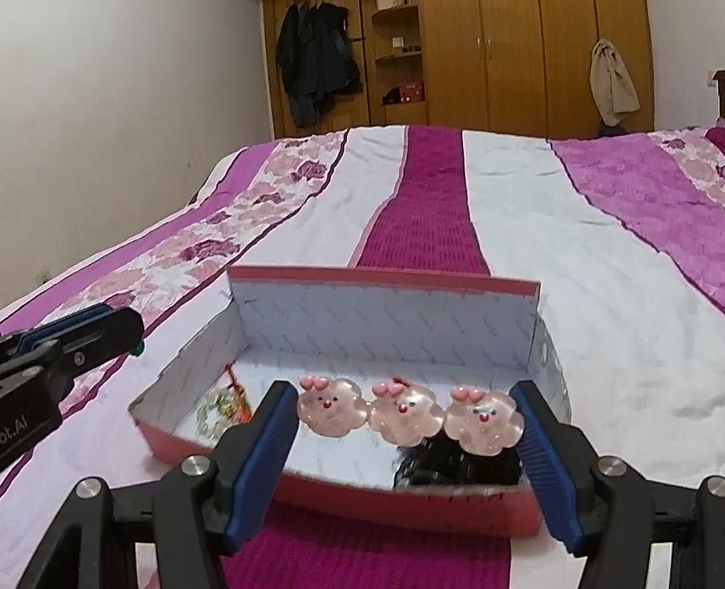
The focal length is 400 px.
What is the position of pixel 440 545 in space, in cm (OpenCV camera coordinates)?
(3.8, 13.3, 17.8)

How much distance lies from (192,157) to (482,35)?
6.423 feet

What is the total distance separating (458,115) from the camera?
2308mm

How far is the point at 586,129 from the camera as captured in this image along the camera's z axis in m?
2.118

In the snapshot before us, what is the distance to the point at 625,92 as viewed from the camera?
1.876m

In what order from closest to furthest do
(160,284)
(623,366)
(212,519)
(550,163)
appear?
(212,519), (623,366), (160,284), (550,163)

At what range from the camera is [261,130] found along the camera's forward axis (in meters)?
2.970

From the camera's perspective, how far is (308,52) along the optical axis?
8.624 ft

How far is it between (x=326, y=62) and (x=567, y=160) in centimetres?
236.9

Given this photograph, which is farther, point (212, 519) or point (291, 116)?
point (291, 116)

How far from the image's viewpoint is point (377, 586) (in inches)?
6.30

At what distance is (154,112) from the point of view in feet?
6.042

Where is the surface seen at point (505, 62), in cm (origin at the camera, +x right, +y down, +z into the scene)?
(86.2, -145.1, 207.0)

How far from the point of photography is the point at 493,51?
206.0 centimetres

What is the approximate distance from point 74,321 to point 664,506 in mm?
207

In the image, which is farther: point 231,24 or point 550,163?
point 231,24

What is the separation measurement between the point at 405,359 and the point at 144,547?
25.2 cm

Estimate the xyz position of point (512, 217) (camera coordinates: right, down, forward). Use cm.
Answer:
(26.4, -13.7, 66.3)

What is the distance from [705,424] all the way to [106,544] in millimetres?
328

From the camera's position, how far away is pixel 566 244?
528mm

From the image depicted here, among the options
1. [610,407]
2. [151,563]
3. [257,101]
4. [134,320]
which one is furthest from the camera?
[257,101]

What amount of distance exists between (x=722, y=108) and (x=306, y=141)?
185.2 cm

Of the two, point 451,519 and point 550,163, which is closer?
point 451,519
